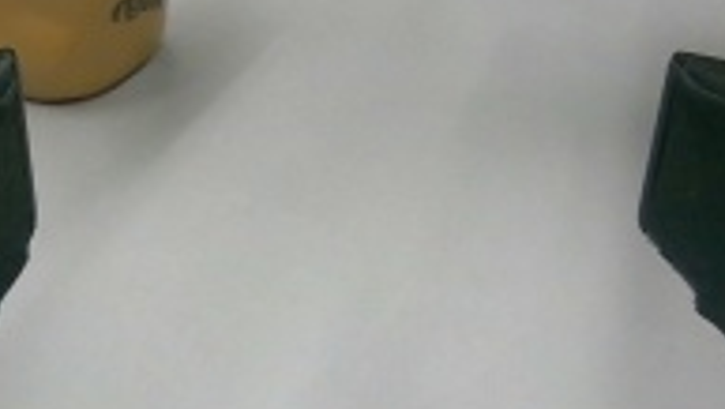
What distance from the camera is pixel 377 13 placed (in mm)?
390

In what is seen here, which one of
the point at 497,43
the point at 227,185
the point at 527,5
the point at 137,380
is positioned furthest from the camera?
the point at 527,5

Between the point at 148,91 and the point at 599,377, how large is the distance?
18.1 cm

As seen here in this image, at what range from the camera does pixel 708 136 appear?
0.309ft

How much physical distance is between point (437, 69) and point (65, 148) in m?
0.165

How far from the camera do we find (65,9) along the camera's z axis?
258mm

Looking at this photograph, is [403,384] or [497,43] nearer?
[403,384]

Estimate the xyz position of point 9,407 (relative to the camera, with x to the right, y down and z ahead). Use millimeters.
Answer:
(-81, 47, 185)

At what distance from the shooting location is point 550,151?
0.319 meters

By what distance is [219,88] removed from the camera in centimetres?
31.0

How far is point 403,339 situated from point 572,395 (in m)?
0.046

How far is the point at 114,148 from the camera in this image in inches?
10.53

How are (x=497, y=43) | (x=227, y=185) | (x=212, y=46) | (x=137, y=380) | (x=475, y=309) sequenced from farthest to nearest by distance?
(x=497, y=43)
(x=212, y=46)
(x=227, y=185)
(x=475, y=309)
(x=137, y=380)

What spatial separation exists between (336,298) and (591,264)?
3.44 inches

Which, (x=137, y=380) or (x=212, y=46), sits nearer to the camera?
(x=137, y=380)

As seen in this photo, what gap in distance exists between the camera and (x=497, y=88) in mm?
352

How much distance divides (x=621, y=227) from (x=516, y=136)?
5.6 centimetres

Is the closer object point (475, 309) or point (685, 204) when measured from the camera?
point (685, 204)

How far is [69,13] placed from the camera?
0.849 ft

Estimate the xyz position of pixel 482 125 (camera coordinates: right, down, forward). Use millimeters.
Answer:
(46, -31, 325)

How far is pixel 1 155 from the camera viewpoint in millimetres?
89

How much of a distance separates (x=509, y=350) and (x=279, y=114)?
12.5 centimetres

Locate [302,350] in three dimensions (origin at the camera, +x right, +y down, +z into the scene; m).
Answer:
(-0.016, 0.038, 0.217)
